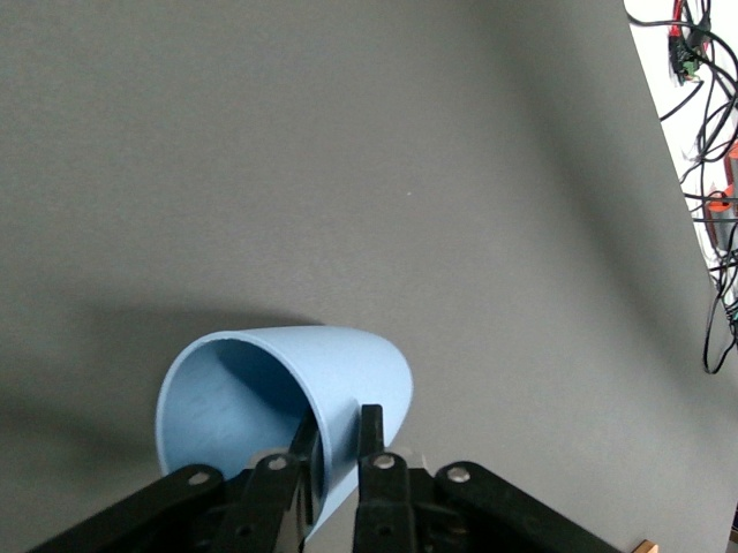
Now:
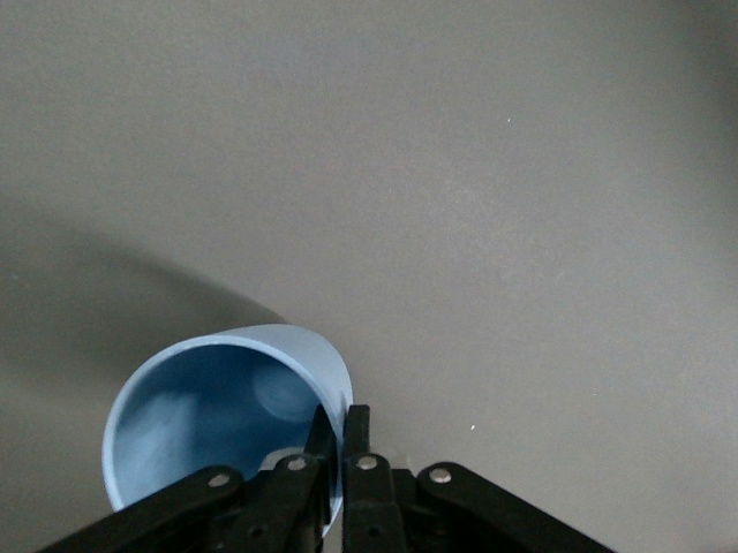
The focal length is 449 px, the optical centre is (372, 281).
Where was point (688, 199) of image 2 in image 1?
[593, 237]
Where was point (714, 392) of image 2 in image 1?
[627, 408]
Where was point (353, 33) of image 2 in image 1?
[308, 83]
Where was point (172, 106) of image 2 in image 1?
[112, 154]
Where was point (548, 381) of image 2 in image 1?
[502, 421]
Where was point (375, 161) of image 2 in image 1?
[335, 212]
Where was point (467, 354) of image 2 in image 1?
[431, 404]
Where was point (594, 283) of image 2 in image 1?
[531, 320]
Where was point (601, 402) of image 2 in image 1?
[546, 434]
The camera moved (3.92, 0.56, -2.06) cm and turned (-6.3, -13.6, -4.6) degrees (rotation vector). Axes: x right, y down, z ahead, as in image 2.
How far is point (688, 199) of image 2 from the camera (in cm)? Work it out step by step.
In image 1: (593, 237)
Lens distortion: small
With the camera's turn undone = (593, 237) rotated by (6.3, 13.6, 4.6) degrees = (757, 201)
Parallax in x = 757 - 688 = 69 px
Pixels from centre = 757 - 372 = 385 px
Depth = (focal length * move right - pixels from centre * move ahead) / parallax = (449 * 3.92 - 385 * (-2.06)) / 69 = (1760.08 - (-793.1)) / 69 = 2553.18 / 69 = 37.0 cm
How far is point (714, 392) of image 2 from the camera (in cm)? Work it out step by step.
In image 1: (627, 408)
Lens distortion: small
With the camera's turn undone = (627, 408) rotated by (6.3, 13.6, 4.6) degrees = (770, 402)
Parallax in x = 770 - 714 = 56 px
Pixels from centre = 770 - 372 = 398 px
Depth = (focal length * move right - pixels from centre * move ahead) / parallax = (449 * 3.92 - 398 * (-2.06)) / 56 = (1760.08 - (-819.88)) / 56 = 2579.96 / 56 = 46.1 cm
